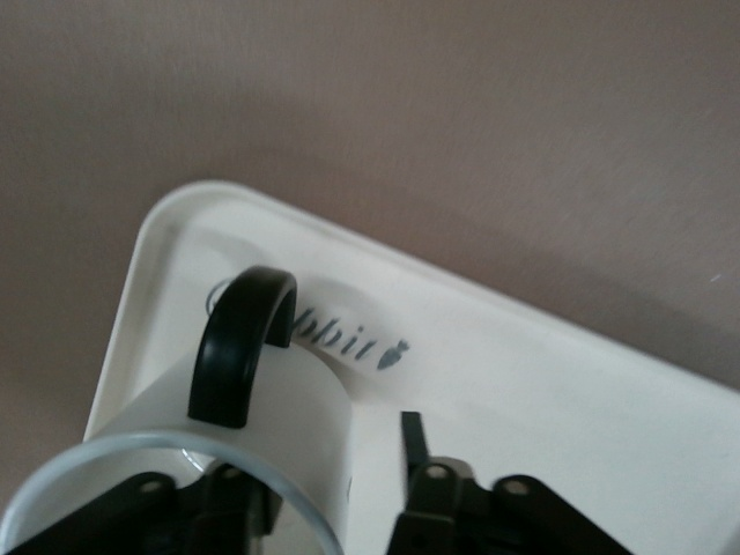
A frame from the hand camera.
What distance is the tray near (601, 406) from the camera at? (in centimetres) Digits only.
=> 19.3
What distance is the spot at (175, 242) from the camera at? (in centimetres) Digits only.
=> 18.2
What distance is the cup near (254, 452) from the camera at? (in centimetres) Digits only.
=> 11.0
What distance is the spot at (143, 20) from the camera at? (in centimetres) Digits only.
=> 16.5
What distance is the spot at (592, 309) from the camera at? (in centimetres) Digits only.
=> 18.6
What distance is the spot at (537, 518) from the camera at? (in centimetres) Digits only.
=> 9.7
